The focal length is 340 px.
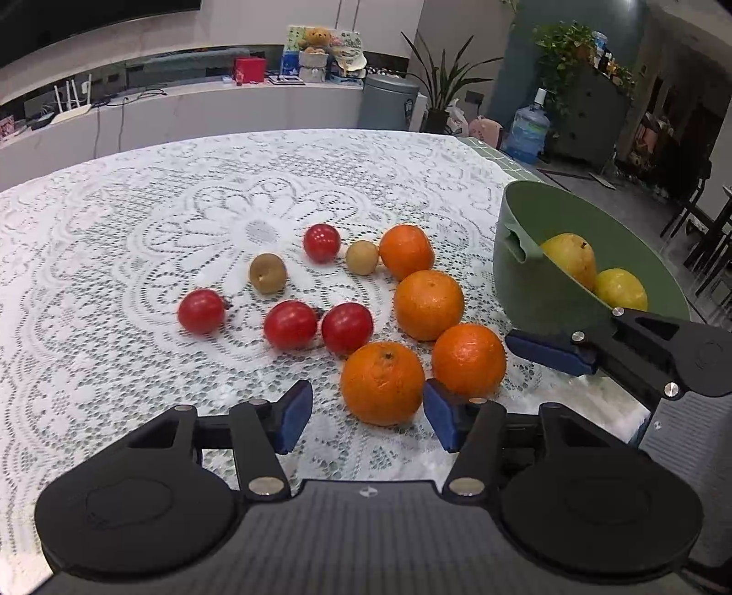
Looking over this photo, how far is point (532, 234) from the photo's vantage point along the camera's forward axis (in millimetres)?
301

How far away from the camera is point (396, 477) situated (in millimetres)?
158

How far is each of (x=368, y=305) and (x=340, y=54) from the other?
1.725 m

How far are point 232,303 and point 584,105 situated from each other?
3076mm

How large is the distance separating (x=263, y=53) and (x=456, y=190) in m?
1.558

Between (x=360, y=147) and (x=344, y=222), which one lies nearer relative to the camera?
(x=344, y=222)

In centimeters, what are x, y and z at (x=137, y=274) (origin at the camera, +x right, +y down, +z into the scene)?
(-17.7, -2.4, 22.0)

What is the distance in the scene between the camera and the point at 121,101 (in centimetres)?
97.3

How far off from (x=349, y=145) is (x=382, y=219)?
21.6 centimetres

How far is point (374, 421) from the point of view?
165mm

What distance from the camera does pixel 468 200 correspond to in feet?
1.333

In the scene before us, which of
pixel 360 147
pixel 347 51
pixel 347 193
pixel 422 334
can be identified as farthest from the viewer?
pixel 347 51

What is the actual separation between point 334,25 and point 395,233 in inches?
69.47

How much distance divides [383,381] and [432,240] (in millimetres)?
193

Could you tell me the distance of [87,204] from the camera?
27.3 centimetres

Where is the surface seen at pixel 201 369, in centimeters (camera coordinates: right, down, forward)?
(-9.7, 3.7, 18.0)

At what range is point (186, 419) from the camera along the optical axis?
8.1 centimetres

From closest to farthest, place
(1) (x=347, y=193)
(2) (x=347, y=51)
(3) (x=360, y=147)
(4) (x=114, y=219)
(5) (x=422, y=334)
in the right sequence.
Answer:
1. (5) (x=422, y=334)
2. (4) (x=114, y=219)
3. (1) (x=347, y=193)
4. (3) (x=360, y=147)
5. (2) (x=347, y=51)

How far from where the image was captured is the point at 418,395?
6.61 inches

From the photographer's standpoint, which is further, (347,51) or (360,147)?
(347,51)

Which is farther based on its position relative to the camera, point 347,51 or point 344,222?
point 347,51

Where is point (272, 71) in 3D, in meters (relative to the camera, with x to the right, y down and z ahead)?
(-0.485, -1.196, 1.397)

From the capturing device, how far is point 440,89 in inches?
66.17
